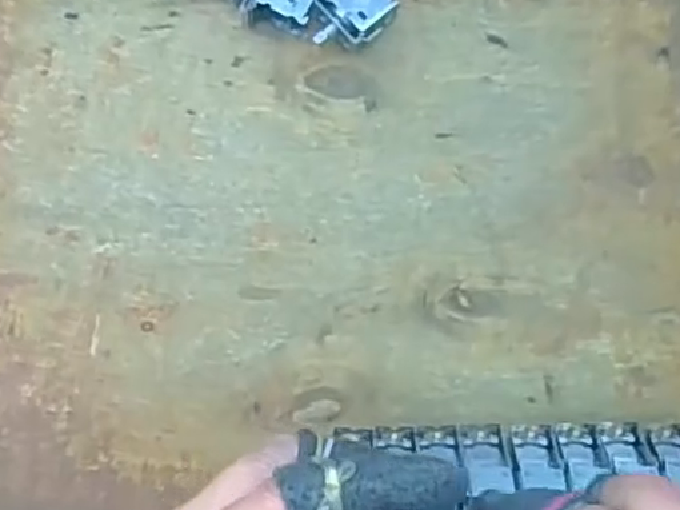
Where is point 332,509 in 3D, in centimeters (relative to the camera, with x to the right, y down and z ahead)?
(-0.2, 7.0, 22.5)

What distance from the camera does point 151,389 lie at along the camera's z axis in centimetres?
46.4

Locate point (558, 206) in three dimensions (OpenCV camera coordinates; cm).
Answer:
(12.9, -2.9, 49.3)

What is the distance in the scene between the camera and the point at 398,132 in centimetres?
49.8

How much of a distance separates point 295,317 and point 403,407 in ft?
0.265

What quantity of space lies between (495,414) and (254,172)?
0.652 feet

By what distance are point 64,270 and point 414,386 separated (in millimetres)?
214

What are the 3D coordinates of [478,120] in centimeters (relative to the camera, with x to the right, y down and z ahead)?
(8.3, -8.1, 50.1)

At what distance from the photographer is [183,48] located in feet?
1.646

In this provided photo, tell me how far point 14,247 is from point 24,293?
0.028 m

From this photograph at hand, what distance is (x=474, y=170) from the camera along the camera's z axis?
495mm

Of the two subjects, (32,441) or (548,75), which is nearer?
(32,441)

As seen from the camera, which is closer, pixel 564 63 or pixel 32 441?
pixel 32 441

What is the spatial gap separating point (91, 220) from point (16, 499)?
0.162m

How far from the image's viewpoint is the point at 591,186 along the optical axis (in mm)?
496

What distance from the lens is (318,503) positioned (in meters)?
0.224

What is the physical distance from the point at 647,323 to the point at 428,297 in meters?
0.127

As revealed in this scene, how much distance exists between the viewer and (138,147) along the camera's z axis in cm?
49.0

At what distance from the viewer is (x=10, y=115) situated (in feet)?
1.597

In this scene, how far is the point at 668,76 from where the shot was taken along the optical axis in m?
0.509
